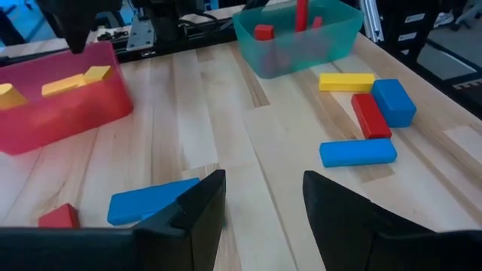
(1) Which word, left or right, makes 'the yellow block seen at (335, 82) is not to the ___ of the gripper' true from the camera's view?
Solution: left
(2) If the camera image were mistakenly flipped horizontally, would the long blue oblong block seen at (352, 153) appear to the left or right of the gripper?
Solution: left
